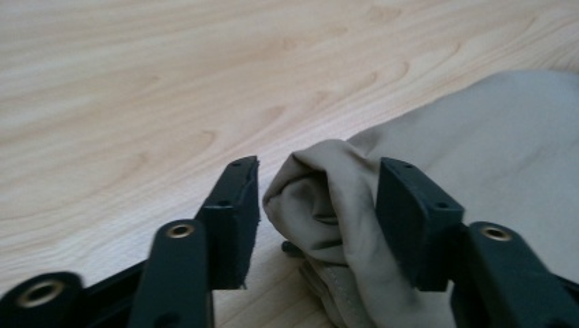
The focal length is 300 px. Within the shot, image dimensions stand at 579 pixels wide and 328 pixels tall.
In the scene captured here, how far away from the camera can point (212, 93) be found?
8.18 inches

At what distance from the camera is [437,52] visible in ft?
0.845

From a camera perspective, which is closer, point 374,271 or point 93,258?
point 374,271

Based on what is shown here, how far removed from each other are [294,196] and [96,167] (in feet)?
0.429

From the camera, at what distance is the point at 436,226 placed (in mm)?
72

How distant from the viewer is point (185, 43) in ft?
0.764

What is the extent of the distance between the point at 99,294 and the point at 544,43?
38.5 cm

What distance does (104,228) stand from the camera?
152 millimetres

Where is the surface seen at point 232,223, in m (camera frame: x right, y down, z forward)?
(-0.014, 0.015, 0.074)

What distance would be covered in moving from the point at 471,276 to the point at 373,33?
0.246 meters

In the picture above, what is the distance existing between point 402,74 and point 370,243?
184mm

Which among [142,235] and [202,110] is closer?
[142,235]

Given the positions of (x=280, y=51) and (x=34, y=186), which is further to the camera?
(x=280, y=51)

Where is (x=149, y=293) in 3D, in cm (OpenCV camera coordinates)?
(-2.4, 2.2, 5.1)

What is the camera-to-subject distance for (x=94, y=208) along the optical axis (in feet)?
0.515

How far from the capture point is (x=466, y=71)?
0.811 ft

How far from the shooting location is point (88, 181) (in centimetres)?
16.5
